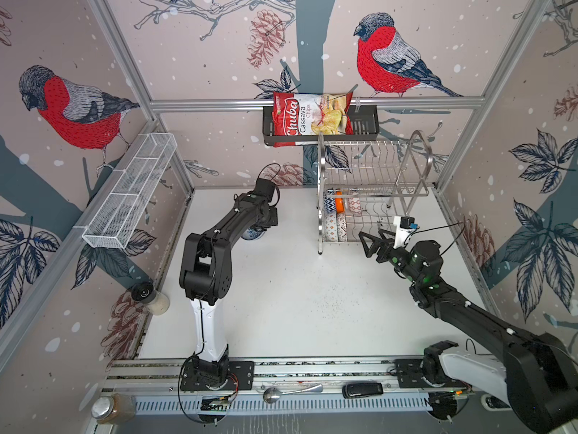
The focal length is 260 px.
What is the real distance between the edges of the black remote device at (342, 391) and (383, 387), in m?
0.113
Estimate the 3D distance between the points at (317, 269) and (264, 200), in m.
0.368
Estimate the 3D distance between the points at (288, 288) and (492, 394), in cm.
58.7
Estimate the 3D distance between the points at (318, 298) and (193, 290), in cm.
47.1
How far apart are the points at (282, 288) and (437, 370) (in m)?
0.499
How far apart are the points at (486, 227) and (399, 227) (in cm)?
48.6
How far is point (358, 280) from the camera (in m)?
0.942
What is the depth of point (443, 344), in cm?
67.5
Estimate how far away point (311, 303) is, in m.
0.886
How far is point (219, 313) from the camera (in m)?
0.605
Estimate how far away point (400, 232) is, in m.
0.727
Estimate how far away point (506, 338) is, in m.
0.457
